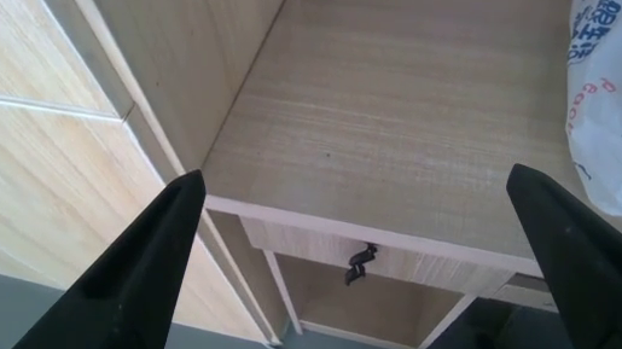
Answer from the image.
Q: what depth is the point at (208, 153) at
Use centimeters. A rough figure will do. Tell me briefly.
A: The point at (208, 153) lies at roughly 38cm from the camera.
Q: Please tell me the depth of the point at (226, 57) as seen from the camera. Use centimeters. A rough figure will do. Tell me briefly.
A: The estimated depth of the point at (226, 57) from the camera is 38cm.
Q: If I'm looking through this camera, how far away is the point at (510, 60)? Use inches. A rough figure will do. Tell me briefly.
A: Measured from the camera, the point at (510, 60) is 17in away.
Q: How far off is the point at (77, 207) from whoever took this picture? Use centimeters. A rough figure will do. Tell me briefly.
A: Along the camera's viewing axis, the point at (77, 207) is 41cm out.
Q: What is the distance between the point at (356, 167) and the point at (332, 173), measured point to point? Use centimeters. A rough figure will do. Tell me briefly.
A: The point at (356, 167) and the point at (332, 173) sit about 2cm from each other.
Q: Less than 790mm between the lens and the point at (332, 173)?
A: yes
